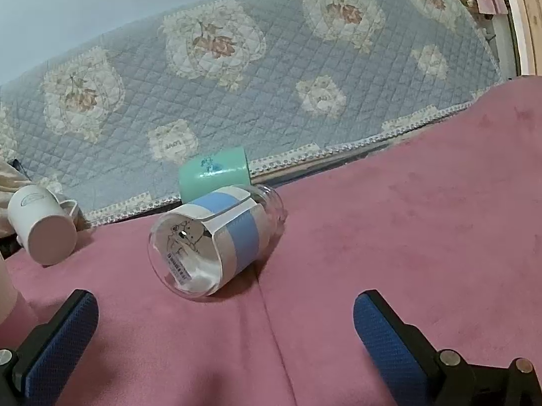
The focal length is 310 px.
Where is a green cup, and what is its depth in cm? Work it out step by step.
Position in the image: (206, 174)
Edges: (179, 183), (247, 163)
Apparent size = √((247 − 179)² + (183 − 163)²) = 71 px
True size ≈ 8.8 cm
Distance from the camera = focal length × true size ÷ apparent size = 310 × 8.8 ÷ 71 = 38.4 cm
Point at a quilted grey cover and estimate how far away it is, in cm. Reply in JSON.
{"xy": [297, 74], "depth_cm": 53.4}
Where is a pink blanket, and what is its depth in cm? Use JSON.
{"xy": [488, 227], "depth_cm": 17.7}
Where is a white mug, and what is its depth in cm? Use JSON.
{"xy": [42, 223], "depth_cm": 32.5}
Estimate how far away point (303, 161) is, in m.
0.493
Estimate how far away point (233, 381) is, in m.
0.173
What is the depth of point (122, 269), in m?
0.309
